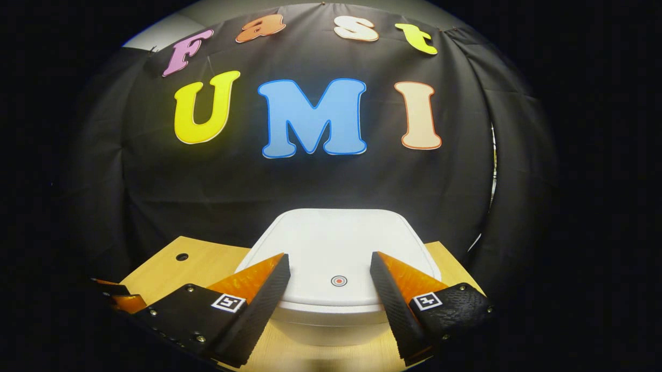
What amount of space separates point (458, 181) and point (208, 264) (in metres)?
1.003

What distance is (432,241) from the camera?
63.5 cm

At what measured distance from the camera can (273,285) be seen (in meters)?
0.098

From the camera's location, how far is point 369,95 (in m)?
0.482

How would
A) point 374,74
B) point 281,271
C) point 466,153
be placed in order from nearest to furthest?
point 281,271
point 374,74
point 466,153

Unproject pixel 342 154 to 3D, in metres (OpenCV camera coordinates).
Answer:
(0.036, -0.113, 0.533)

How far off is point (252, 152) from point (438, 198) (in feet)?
2.333

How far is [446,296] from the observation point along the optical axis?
5.8 cm

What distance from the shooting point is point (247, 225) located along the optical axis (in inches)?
22.93

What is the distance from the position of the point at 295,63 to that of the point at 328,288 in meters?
0.656

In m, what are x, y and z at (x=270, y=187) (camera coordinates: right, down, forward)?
(-0.202, 0.005, 0.551)

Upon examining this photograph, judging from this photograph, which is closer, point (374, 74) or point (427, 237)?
point (374, 74)

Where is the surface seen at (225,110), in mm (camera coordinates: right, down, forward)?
(-348, -283, 434)

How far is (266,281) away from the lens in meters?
0.096

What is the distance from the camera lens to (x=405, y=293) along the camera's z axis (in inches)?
3.10

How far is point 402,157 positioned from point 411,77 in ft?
1.190

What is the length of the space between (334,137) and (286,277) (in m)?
0.468

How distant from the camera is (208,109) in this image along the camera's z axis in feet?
1.358

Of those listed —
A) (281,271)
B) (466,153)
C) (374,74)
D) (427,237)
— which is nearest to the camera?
(281,271)

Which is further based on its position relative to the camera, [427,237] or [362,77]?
[427,237]

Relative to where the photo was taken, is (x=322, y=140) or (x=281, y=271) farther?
(x=322, y=140)

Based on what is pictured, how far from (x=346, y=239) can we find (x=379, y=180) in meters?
0.396

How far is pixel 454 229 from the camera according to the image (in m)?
0.614
